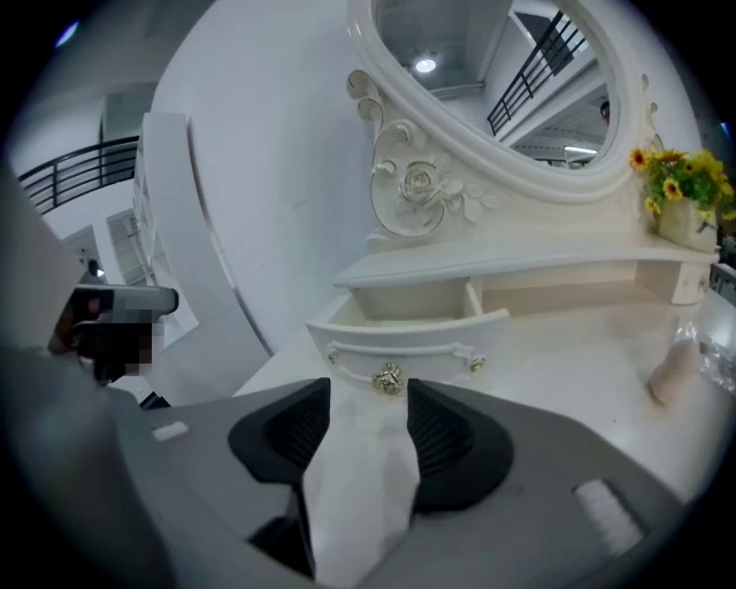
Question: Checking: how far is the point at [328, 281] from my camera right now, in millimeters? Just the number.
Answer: 487

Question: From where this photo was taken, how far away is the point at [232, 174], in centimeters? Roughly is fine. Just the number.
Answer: 47

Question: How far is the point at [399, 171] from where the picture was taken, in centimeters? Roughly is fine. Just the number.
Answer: 24

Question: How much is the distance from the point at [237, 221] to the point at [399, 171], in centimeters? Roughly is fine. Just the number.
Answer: 68

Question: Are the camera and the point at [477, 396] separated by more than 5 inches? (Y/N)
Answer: N

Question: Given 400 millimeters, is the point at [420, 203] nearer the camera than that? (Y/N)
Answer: Y

